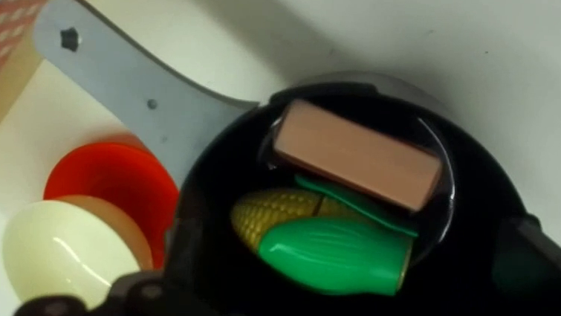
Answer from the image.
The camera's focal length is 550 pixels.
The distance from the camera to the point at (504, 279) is 15.9 cm.
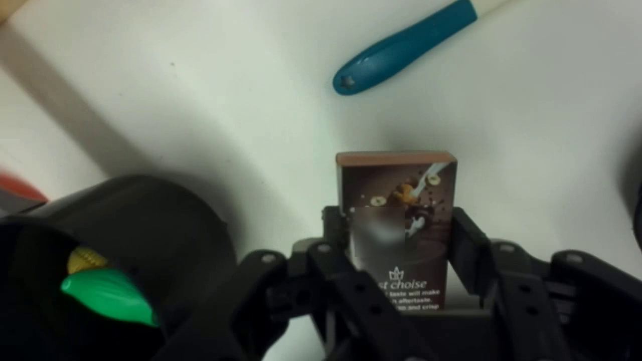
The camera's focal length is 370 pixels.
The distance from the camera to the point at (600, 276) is 10.8 cm.
